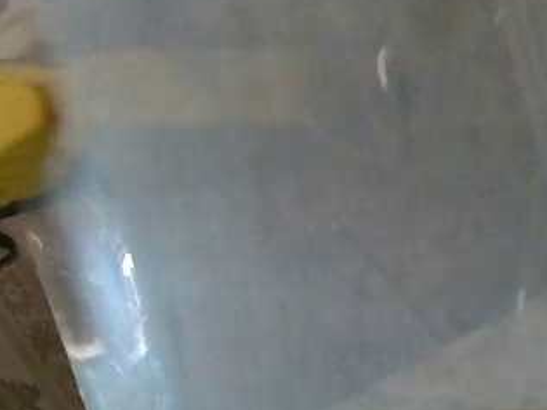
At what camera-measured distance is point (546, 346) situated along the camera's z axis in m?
0.722

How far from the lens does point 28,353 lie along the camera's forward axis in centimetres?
78.8

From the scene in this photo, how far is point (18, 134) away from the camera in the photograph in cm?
25.7

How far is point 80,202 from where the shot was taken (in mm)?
309
